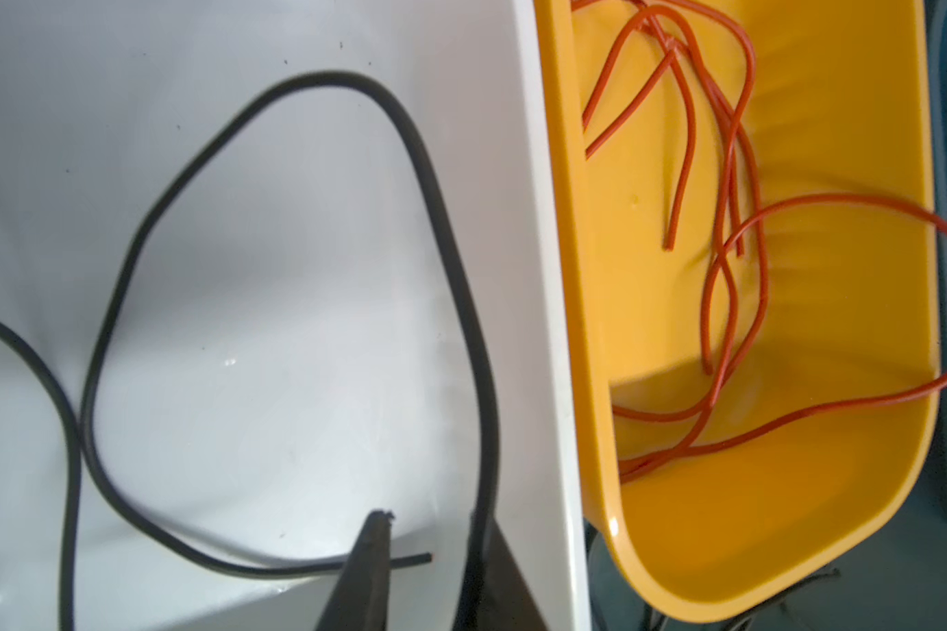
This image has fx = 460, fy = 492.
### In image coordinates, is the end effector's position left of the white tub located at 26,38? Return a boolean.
false

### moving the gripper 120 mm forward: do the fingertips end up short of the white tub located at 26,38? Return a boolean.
false

